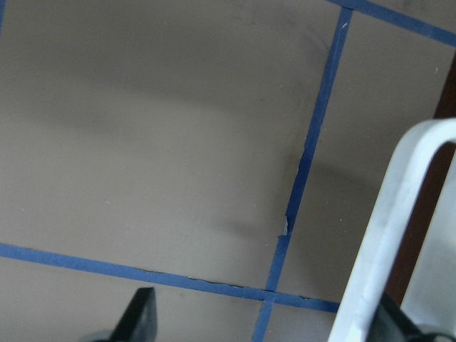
fingertips to the handle at (399, 236), full move in tool frame pls
A: left: 61 millimeters, up: 32 millimeters and back: 15 millimeters B: right: 61 millimeters, down: 32 millimeters and back: 15 millimeters C: left: 61 millimeters, down: 32 millimeters and back: 15 millimeters D: right: 61 millimeters, up: 32 millimeters and back: 15 millimeters
Answer: D
